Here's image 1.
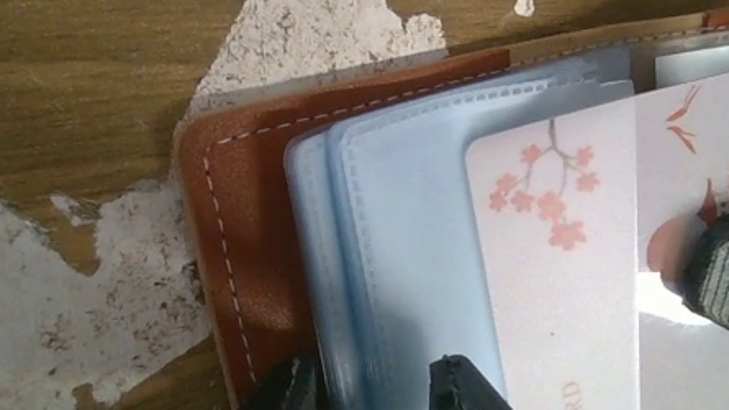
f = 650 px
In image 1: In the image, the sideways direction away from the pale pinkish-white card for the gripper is left.
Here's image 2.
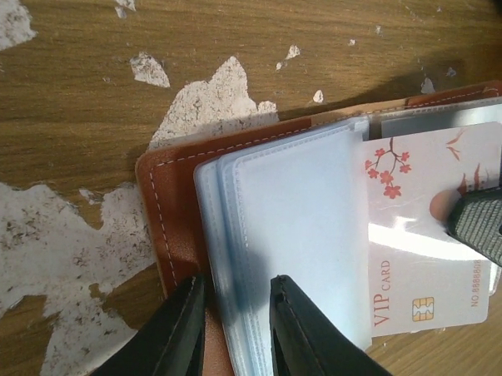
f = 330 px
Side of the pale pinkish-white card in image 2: right.
